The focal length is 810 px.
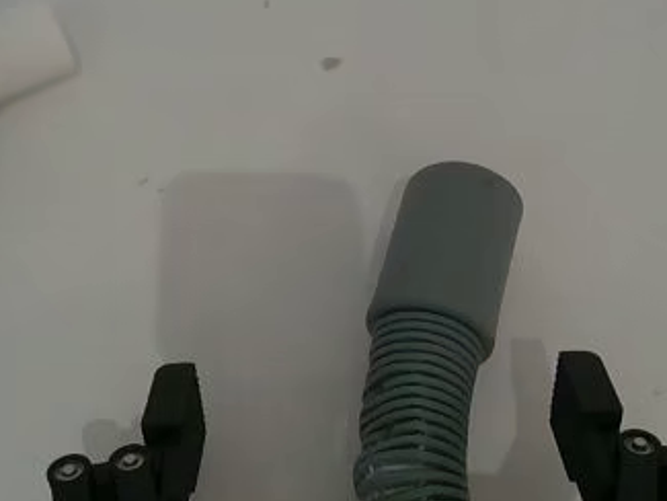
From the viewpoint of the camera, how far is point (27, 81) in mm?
191

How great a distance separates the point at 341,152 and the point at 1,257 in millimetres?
79

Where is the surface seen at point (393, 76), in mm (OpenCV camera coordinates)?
(15, -42, 200)

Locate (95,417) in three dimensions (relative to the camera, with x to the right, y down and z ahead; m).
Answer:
(-0.047, 0.033, 0.158)

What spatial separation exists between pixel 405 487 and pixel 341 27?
119 mm

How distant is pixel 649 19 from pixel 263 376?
0.139 metres

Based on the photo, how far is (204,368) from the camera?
6.42 inches

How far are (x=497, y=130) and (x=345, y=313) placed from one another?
0.198 feet

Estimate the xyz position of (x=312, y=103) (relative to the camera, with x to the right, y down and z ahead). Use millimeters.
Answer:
(-5, -35, 196)

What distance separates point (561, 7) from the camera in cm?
21.4

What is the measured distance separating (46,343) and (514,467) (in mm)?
97

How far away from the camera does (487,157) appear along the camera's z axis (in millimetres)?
190

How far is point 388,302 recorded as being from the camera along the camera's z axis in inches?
5.61

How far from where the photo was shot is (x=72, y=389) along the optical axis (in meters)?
0.160

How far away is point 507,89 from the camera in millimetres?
200

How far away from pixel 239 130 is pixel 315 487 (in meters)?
0.085

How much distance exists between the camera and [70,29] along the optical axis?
20.4 centimetres

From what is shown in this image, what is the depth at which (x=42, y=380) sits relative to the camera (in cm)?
16.1
